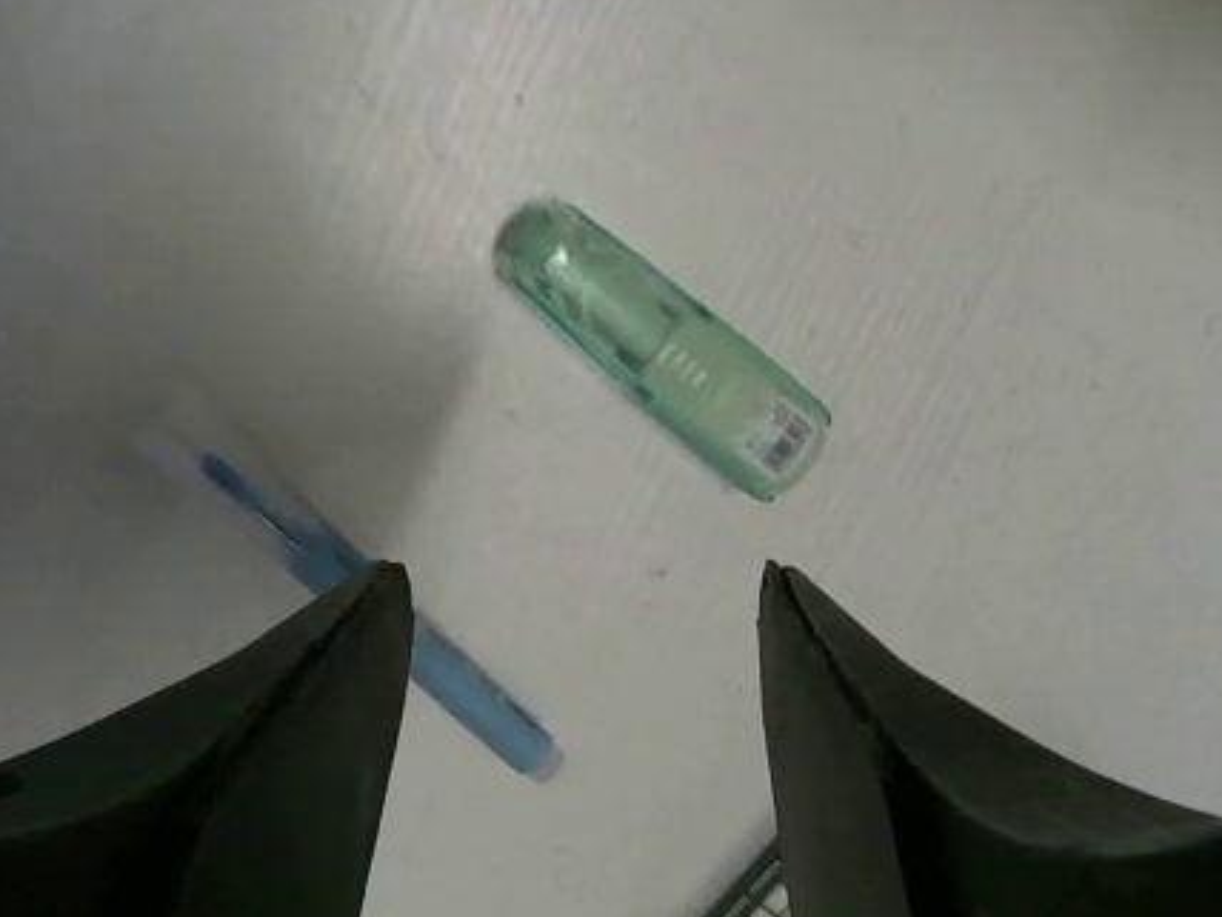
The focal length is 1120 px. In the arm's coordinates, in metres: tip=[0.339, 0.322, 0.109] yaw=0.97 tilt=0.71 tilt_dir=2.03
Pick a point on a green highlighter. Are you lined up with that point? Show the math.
Green highlighter: at (680, 361)
Going straight down, the gripper lands at: (421, 424)
Error right in the image ≈ 0.053 m
Error up in the image ≈ 0.012 m
Image right, in the arm's axes = (cos(yaw), sin(yaw)) = (cos(0.97), sin(0.97)) = (0.565, 0.825)
Image up, in the arm's axes = (-sin(yaw), cos(yaw)) = (-0.825, 0.565)
Move = error right × image right + error up × image up = 0.053 × (0.565, 0.825) + 0.012 × (-0.825, 0.565) = (0.020, 0.051) m
Target = tip + move = (0.339, 0.322) + (0.020, 0.051) = (0.359, 0.373) m
Distance to move = √(0.020² + 0.051²) = 0.055 m
Lined up (within 0.02 m)? 0.055 ≥ 0.02, so no
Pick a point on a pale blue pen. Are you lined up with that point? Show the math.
Pale blue pen: at (321, 558)
Going straight down, the gripper lands at: (421, 424)
Error right in the image ≈ -0.023 m
Error up in the image ≈ -0.024 m
Image right, in the arm's axes = (cos(yaw), sin(yaw)) = (cos(0.97), sin(0.97)) = (0.565, 0.825)
Image up, in the arm's axes = (-sin(yaw), cos(yaw)) = (-0.825, 0.565)
Move = error right × image right + error up × image up = -0.023 × (0.565, 0.825) + (-0.024) × (-0.825, 0.565) = (0.007, -0.033) m
Target = tip + move = (0.339, 0.322) + (0.007, -0.033) = (0.346, 0.289) m
Distance to move = √(0.007² + (-0.033)²) = 0.034 m
Lined up (within 0.02 m)? 0.034 ≥ 0.02, so no
